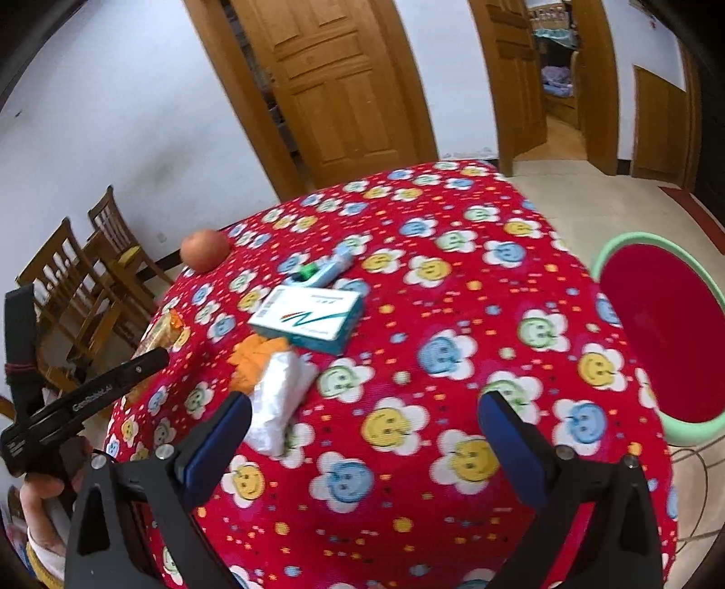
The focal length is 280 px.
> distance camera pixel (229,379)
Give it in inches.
8.7in
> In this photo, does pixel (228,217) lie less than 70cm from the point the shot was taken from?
no
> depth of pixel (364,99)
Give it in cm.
126.6cm
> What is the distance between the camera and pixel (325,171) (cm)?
172.3cm
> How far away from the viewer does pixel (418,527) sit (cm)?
11.5cm
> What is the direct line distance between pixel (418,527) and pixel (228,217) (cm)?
195.4cm
